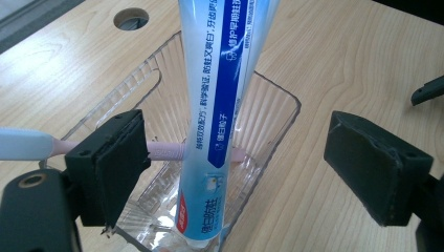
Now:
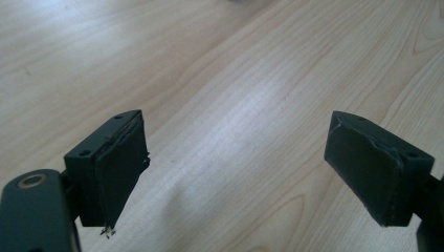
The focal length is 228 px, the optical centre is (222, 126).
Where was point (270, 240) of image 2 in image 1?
out of view
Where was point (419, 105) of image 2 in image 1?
out of view
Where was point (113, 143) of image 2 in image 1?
on the gripper
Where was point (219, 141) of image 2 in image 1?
out of view
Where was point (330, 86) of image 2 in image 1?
out of view
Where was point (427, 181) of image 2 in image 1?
on the gripper
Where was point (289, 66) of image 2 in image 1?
out of view
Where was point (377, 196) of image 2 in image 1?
on the gripper
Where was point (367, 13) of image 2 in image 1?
[357, 228]
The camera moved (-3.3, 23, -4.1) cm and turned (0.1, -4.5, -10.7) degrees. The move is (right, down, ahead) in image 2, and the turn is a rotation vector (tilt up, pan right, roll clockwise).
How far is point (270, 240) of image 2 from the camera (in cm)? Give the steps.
Same point in image 1: out of view, so can't triangulate
Depth by eye ≈ 13.2 cm
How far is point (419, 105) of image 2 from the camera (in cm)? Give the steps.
Same point in image 1: out of view, so can't triangulate
Depth by eye ≈ 18.1 cm
